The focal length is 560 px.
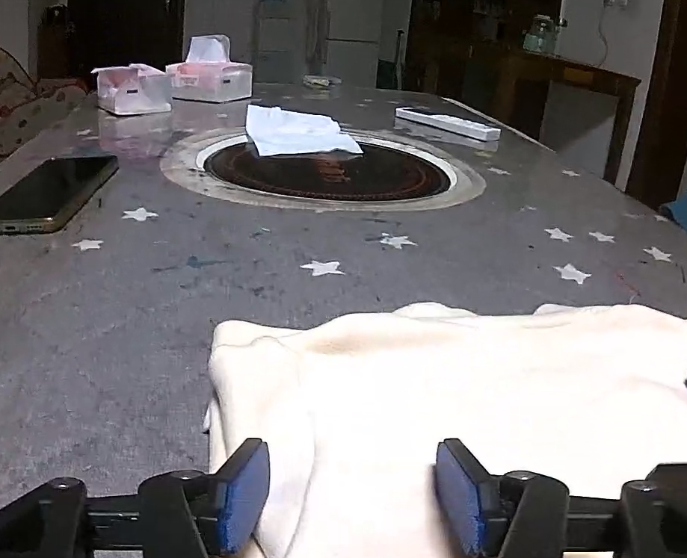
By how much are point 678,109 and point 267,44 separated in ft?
11.15

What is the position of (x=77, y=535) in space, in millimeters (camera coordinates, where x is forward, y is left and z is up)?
(72, 41, -39)

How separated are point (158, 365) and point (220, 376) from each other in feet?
0.17

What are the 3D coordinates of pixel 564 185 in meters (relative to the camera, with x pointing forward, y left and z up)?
(0.562, -0.237, 0.103)

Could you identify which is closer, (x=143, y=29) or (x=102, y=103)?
(x=102, y=103)

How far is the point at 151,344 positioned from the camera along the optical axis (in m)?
0.24

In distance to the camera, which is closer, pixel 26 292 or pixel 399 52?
pixel 26 292

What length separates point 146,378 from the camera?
0.21 meters

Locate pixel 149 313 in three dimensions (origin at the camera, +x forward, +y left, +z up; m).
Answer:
(0.260, 0.095, -0.016)

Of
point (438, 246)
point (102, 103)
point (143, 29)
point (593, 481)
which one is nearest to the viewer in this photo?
point (593, 481)

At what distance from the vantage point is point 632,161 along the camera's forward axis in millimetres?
2342

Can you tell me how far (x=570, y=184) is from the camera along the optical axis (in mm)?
564

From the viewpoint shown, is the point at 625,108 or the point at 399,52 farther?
the point at 399,52

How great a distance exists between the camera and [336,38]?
425.8cm

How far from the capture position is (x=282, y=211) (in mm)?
401

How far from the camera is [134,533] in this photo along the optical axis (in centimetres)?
8.6

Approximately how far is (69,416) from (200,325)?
0.08 metres

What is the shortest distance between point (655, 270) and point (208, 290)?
0.32 m

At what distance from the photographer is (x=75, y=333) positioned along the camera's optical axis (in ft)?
0.78

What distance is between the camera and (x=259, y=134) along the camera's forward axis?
60.4 centimetres

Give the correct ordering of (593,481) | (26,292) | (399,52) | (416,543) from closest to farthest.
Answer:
(416,543) < (593,481) < (26,292) < (399,52)

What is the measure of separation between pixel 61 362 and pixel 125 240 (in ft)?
0.44

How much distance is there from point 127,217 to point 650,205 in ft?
8.49
